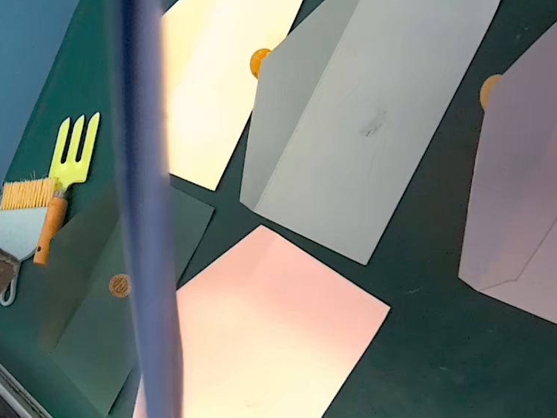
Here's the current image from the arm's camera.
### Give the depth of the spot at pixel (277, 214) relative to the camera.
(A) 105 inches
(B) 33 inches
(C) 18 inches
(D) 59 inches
(C) 18 inches

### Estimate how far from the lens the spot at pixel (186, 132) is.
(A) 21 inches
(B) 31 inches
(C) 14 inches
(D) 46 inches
(A) 21 inches

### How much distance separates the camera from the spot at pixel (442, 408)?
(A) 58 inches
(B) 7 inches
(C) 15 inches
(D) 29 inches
(C) 15 inches

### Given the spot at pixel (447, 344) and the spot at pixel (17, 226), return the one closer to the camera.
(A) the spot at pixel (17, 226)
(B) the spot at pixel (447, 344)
(B) the spot at pixel (447, 344)

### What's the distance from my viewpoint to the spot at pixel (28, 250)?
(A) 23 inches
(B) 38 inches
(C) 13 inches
(A) 23 inches

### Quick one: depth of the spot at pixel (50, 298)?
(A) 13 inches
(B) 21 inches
(B) 21 inches

